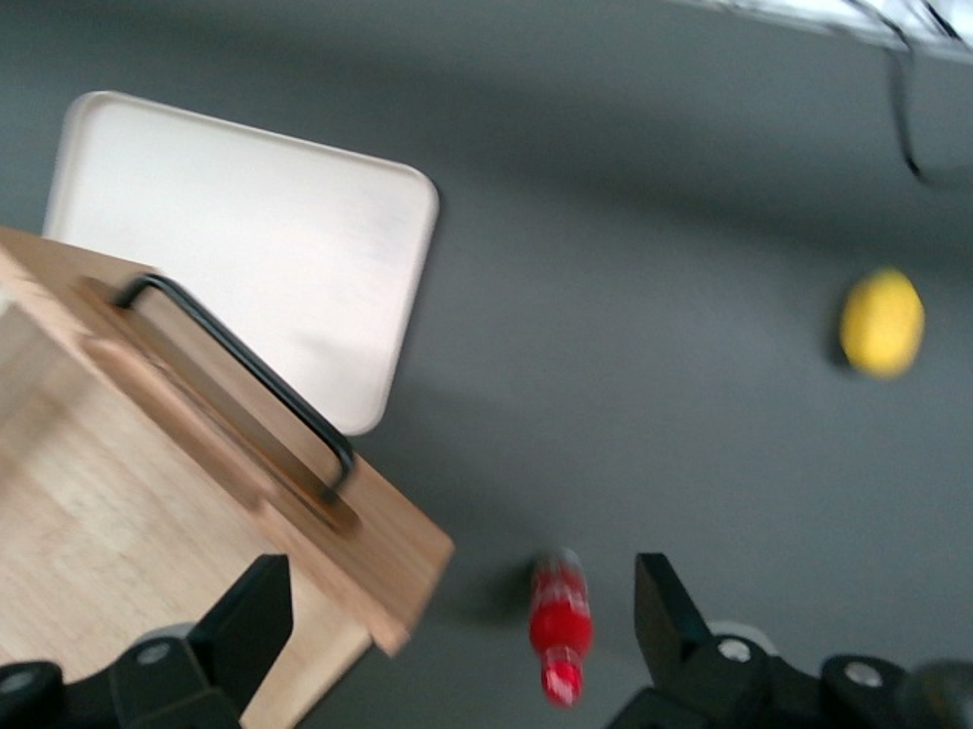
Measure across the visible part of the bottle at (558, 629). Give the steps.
Real size ≈ 5.2 cm
Endpoints: (528, 629), (593, 629)
Apparent size = 593 - 528 = 65 px
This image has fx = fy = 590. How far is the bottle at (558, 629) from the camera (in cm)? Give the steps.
Distance = focal length × real size / apparent size = 590 × 5.2 / 65 = 47.2 cm
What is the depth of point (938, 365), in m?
0.546
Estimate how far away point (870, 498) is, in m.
0.556
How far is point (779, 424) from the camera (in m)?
0.558
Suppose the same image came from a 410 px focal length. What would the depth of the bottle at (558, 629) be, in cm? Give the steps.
Distance = focal length × real size / apparent size = 410 × 5.2 / 65 = 32.8 cm
